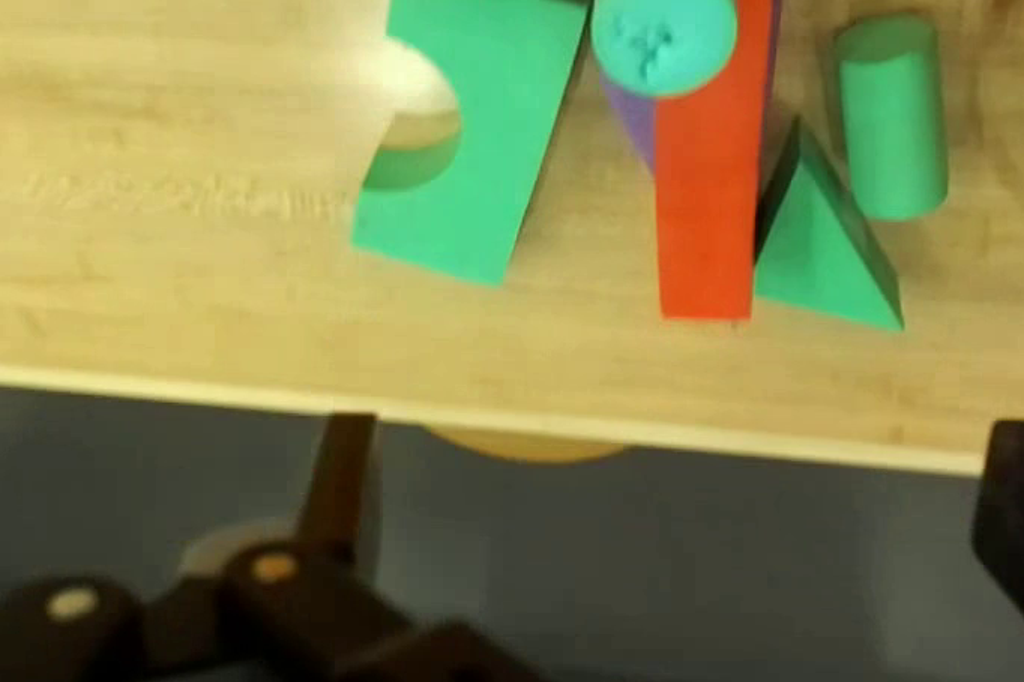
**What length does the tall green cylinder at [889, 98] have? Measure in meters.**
Roughly 0.08 m at its longest.

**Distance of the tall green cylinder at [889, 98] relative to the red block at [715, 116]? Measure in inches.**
Best guess: 3 in.

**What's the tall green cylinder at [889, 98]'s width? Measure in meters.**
0.04 m

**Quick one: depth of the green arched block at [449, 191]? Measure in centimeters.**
48 cm from the camera.

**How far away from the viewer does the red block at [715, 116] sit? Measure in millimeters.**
385 mm from the camera.

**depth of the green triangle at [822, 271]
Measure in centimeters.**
The green triangle at [822, 271] sits about 47 cm away.

